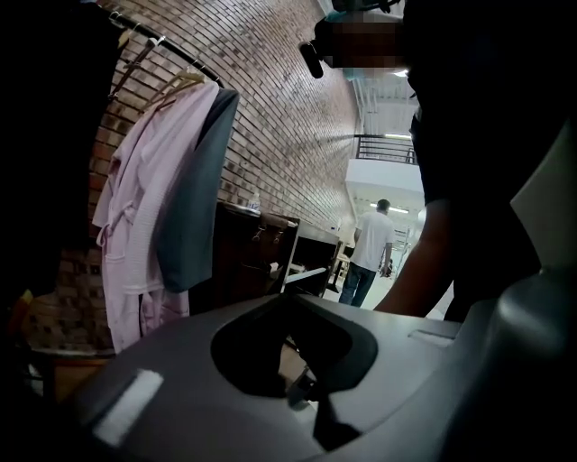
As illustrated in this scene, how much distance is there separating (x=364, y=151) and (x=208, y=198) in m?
4.028

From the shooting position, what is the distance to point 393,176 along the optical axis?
7.975ft

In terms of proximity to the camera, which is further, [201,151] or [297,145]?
[297,145]

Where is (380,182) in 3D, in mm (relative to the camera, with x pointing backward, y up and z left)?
(-2572, 1035, -2024)

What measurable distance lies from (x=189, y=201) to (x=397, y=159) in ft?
13.577

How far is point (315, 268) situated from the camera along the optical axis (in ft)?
3.470

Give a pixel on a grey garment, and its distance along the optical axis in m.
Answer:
(195, 189), 0.237 m

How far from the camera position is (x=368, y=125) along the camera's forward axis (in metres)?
3.364

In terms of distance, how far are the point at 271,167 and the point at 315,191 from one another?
93.5 centimetres

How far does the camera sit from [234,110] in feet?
0.851

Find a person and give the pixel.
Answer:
(372, 248)

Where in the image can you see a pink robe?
[135, 226]

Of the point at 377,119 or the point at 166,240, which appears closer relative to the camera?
the point at 166,240

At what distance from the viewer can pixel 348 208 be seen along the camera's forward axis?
4035mm

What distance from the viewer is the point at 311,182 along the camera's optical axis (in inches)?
64.37

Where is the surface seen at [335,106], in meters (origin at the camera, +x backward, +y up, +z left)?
(-1.789, 2.128, -0.808)

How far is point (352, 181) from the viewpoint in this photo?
2926 mm

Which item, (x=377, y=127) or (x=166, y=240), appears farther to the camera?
(x=377, y=127)

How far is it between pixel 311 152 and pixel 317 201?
2.304ft

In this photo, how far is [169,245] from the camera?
0.688 feet
